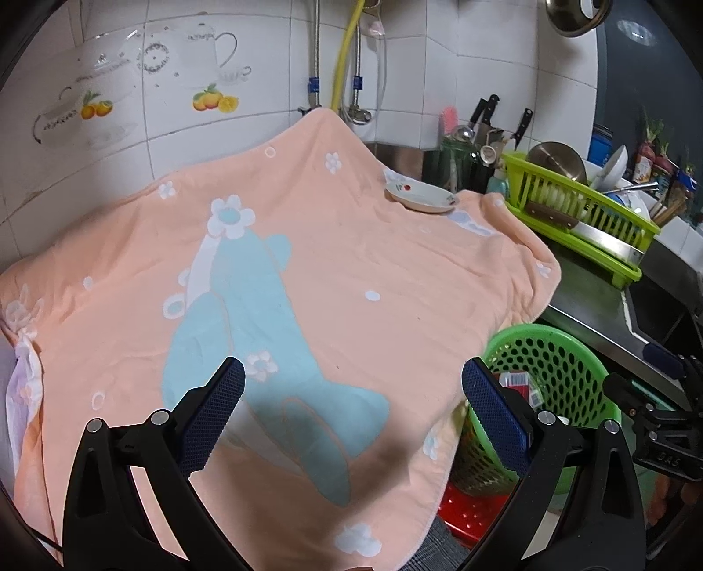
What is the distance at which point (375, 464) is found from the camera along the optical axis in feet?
0.61

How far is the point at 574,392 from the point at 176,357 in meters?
0.59

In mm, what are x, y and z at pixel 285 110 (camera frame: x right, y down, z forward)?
(-154, -392, 512)

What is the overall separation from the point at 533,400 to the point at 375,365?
0.994 feet

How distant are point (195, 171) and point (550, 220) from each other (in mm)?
715

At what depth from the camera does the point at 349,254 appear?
428mm

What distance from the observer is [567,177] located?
39.0 cm

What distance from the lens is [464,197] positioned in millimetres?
630

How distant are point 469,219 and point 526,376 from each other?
38.7 centimetres

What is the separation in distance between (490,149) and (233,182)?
64.4cm

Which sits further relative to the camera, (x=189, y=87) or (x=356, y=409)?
(x=189, y=87)

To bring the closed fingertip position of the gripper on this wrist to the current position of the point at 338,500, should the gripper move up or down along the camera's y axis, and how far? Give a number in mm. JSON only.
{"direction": "down", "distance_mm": 133}

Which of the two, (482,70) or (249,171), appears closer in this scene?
(249,171)

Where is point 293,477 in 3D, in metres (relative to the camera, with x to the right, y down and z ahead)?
(-0.048, 0.155, 0.173)

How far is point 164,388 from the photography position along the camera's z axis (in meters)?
0.22

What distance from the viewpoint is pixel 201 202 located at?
0.44 metres

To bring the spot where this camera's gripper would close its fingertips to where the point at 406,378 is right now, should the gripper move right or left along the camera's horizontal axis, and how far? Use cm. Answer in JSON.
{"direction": "right", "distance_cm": 5.3}

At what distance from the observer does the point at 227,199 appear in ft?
1.56

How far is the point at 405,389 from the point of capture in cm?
24.5

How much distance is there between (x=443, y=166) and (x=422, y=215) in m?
0.27

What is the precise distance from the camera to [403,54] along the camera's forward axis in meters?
0.55

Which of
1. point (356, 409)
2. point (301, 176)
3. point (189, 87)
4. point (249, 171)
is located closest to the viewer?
point (356, 409)

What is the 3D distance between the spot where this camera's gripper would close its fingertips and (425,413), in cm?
14.6

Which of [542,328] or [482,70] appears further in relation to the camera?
[482,70]

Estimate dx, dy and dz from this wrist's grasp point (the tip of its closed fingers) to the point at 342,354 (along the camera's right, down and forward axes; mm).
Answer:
(-11, 39, 148)

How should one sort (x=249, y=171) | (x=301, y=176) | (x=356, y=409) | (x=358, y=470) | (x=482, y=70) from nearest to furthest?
(x=358, y=470) → (x=356, y=409) → (x=249, y=171) → (x=301, y=176) → (x=482, y=70)

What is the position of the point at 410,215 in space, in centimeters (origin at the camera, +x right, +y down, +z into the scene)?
(11.9, -14.5, 55.1)
